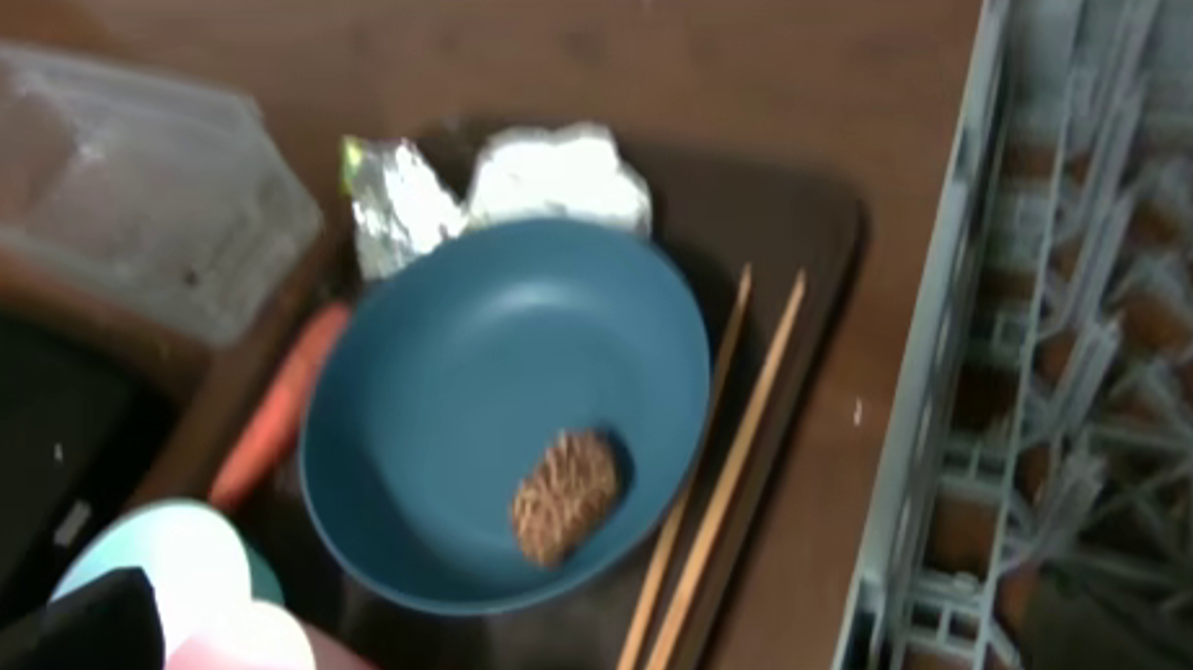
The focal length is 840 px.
Can you confirm whether the brown food scrap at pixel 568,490 is wider than 53 mm?
A) Yes
B) No
B) No
Going by the image alone, is the brown food scrap on the right or the left of the carrot?
A) left
B) right
B) right
Horizontal direction for moving the bowl at pixel 529,337 to the carrot? (left/right)
A) left
B) right
A) left
Say whether the bowl at pixel 529,337 appears up or down from the brown food scrap in the image.
A) down
B) up
B) up
